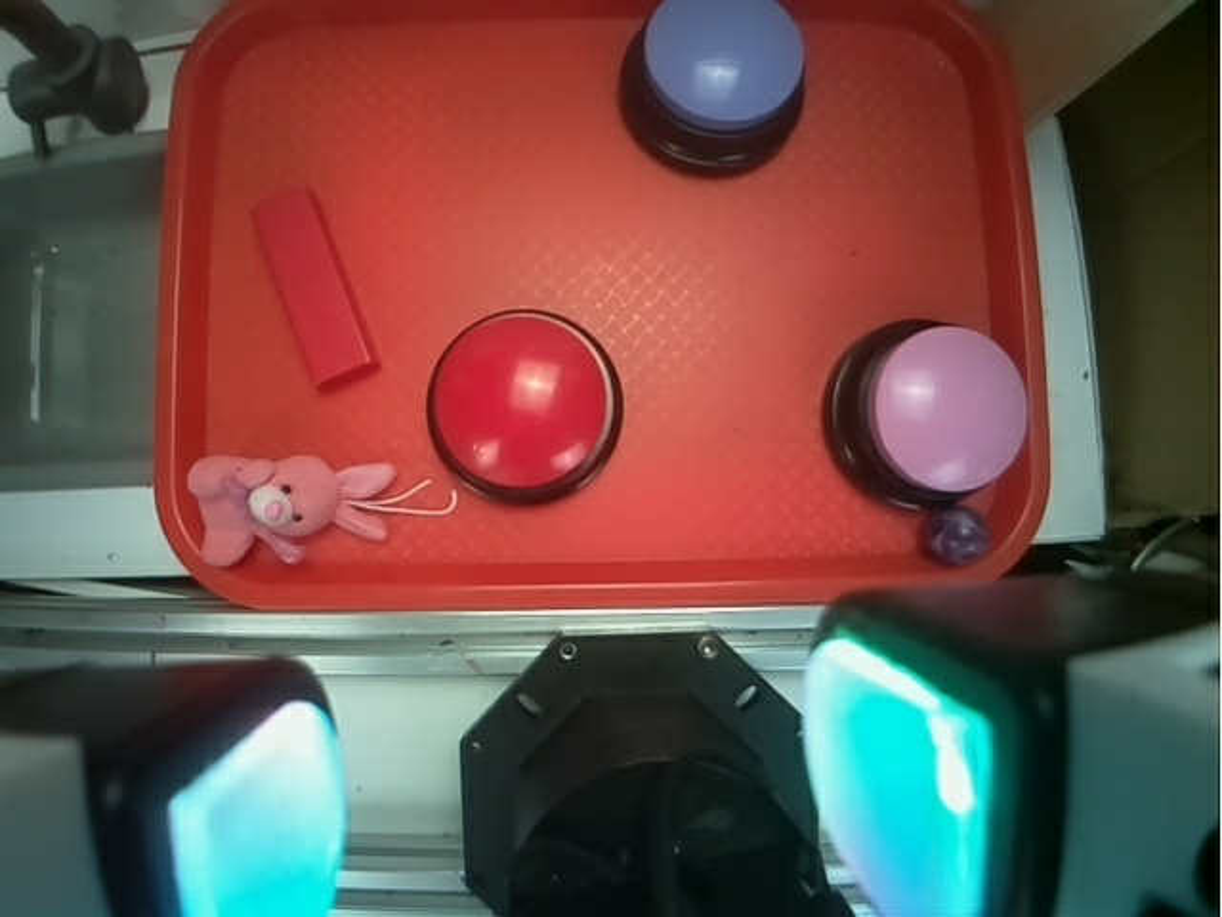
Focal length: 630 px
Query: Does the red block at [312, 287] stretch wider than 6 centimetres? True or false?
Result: false
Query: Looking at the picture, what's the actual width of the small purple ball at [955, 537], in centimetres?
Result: Looks like 2.7 centimetres.
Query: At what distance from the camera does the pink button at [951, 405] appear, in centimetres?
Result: The camera is 25.9 centimetres from the pink button at [951, 405].
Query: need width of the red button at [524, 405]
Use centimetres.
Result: Maybe 8.0 centimetres.
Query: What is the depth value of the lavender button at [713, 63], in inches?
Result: Maybe 10.3 inches.
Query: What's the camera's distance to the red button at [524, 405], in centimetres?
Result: 26.0 centimetres.
